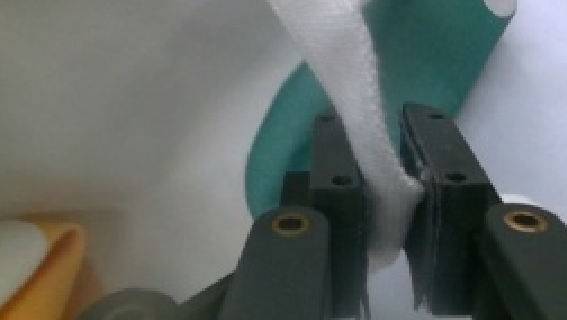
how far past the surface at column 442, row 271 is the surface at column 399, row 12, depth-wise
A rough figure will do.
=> About 8 centimeters further away.
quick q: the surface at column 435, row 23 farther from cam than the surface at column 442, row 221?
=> Yes.
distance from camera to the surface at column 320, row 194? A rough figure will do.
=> I'd say 8 centimeters.
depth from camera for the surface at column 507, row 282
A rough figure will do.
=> Looks like 6 centimeters.
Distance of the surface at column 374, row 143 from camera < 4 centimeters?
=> No.
